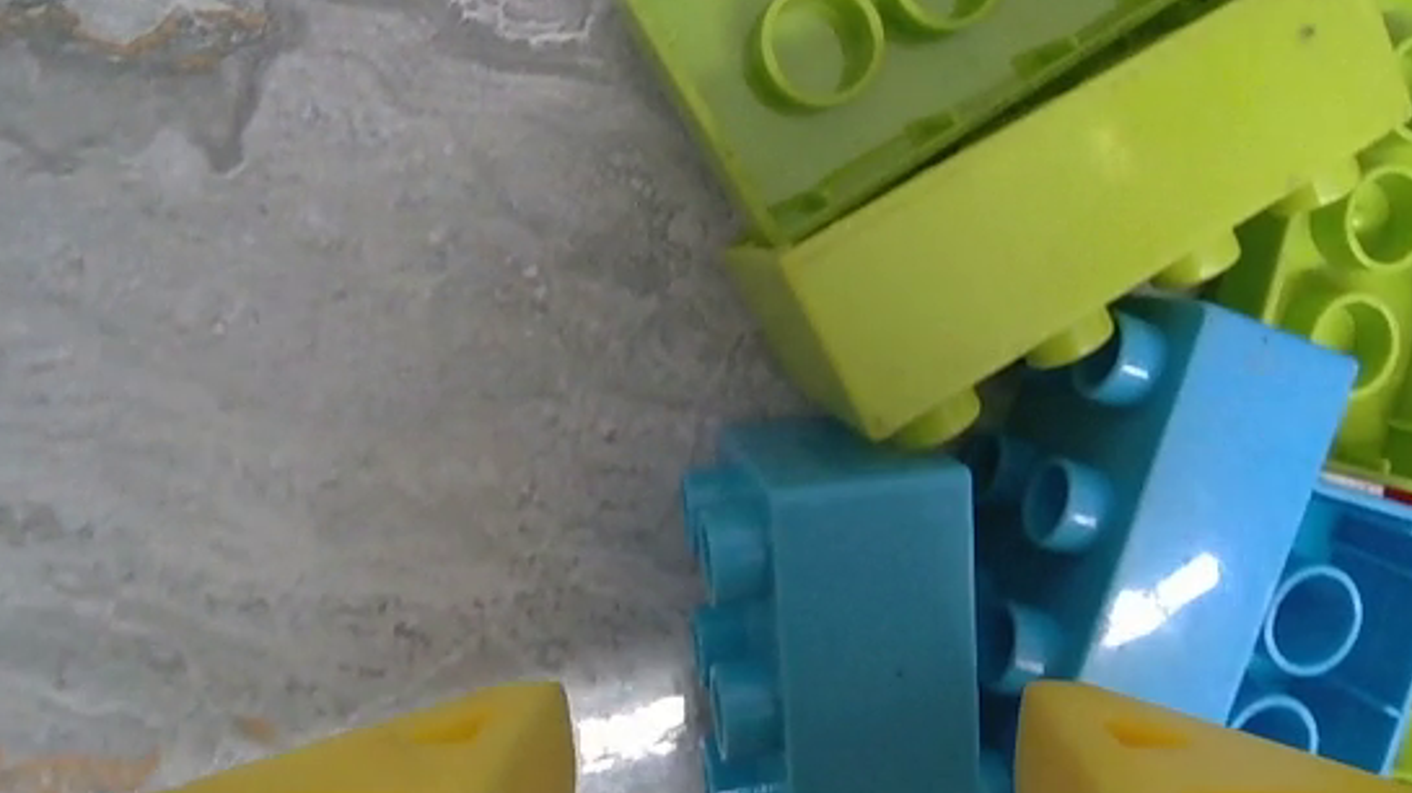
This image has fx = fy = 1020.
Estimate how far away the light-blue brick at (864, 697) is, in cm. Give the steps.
Physical span ≈ 2.6 cm
Edge pixels: (705, 702), (977, 695)
Apparent span = √((977 - 705)² + (702 - 695)²) = 272 px
Distance from the camera = focal length · physical span / apparent span = 1020 · 2.6 / 272 = 9.8 cm
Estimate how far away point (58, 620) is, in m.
0.107
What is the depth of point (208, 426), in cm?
10.8
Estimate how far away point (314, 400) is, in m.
0.110
